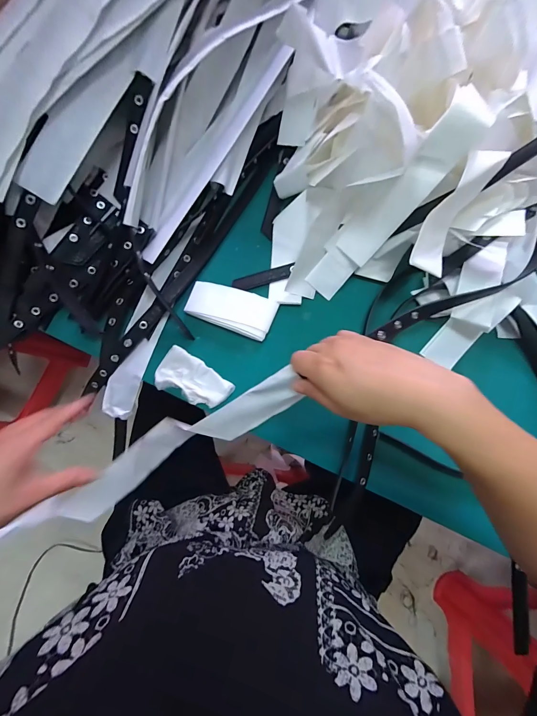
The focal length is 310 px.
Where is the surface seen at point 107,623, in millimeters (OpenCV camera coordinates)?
(-101, 167, 198)

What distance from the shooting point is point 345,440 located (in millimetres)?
393

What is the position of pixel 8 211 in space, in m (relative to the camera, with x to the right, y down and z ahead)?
(-0.299, -0.169, 0.363)

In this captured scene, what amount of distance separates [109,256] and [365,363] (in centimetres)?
37.1

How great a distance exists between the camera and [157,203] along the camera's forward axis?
1.401 ft

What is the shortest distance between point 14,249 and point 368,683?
52.6cm

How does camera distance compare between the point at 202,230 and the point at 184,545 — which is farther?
the point at 202,230

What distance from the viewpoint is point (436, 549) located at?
105.7cm

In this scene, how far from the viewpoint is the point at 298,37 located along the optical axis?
378 mm

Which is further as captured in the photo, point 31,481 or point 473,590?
point 473,590

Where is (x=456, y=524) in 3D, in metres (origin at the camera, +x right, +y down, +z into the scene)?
(0.210, 0.186, 0.352)

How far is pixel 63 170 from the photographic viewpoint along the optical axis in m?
0.371

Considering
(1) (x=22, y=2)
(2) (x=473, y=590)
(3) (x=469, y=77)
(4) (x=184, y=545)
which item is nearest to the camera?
(4) (x=184, y=545)

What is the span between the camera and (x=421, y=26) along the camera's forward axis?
375 millimetres

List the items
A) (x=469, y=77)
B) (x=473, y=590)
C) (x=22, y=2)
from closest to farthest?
(x=22, y=2) < (x=469, y=77) < (x=473, y=590)

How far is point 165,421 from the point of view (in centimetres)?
40.8

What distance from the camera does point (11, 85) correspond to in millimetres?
327

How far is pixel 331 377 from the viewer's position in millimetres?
251

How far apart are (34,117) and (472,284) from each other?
54.9 cm

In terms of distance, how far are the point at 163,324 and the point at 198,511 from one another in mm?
281

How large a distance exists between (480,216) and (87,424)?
1.296m

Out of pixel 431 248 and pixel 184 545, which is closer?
pixel 184 545

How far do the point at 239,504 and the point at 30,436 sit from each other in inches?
11.27
